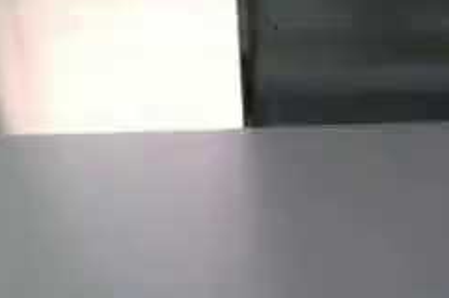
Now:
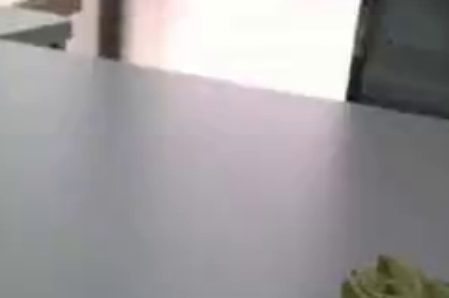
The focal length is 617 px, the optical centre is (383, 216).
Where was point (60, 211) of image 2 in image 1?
out of view
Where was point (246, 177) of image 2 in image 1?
[155, 260]
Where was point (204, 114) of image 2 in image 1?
[92, 183]
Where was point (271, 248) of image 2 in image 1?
out of view
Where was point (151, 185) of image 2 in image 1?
out of view
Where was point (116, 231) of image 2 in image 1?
out of view
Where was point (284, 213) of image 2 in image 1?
out of view
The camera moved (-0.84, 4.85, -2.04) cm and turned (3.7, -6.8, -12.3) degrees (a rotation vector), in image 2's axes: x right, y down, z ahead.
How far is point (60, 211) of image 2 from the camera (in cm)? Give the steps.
In image 1: out of view, so can't triangulate
Depth ≈ 30.1 cm
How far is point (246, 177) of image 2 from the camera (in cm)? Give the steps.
In image 1: (155, 260)
Lens distortion: small
Without the rotation = (155, 260) rotated by (-3.7, 6.8, 12.3) degrees = (226, 257)
Parallax in y = 257 - 177 = 80 px
Pixels from centre = 257 - 216 = 41 px
Depth = (focal length × move down - pixels from centre × move ahead) / parallax = (617 × 4.85 - 41 × (-2.04)) / 80 = (2992.45 - (-83.64)) / 80 = 3076.09 / 80 = 38.5 cm
